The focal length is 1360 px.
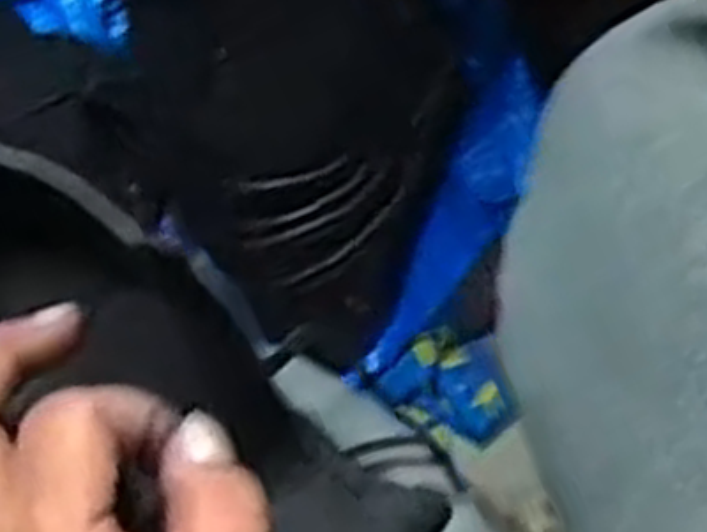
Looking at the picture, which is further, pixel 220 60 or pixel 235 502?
pixel 220 60

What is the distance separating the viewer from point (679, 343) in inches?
15.26

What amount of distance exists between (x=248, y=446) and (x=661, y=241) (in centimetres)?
13.2

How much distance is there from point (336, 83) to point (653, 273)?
16.30 inches

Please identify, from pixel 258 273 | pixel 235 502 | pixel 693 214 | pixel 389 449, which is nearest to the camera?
pixel 235 502

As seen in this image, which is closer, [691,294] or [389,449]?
[691,294]

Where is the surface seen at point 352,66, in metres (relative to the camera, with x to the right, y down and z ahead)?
(0.000, -0.113, 0.780)

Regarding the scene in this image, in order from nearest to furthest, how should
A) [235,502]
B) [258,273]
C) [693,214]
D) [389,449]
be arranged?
[235,502] → [693,214] → [389,449] → [258,273]

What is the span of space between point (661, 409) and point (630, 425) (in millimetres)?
14

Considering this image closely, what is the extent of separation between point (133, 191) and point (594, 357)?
420mm

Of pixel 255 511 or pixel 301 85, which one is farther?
pixel 301 85

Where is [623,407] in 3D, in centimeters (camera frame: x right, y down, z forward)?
(8.1, 4.3, 40.6)

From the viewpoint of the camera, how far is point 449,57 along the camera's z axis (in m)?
0.765

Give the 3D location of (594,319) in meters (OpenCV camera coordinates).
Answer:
(0.073, 0.016, 0.410)

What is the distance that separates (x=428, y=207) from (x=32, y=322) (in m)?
0.441

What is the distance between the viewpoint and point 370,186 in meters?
0.772

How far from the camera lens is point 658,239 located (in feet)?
1.282

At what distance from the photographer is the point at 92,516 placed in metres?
0.312

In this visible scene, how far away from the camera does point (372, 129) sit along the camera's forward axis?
0.774m

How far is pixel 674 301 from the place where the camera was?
388 mm

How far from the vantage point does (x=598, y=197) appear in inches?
16.11

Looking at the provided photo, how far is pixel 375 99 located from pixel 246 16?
0.300ft

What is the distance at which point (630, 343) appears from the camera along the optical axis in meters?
0.400
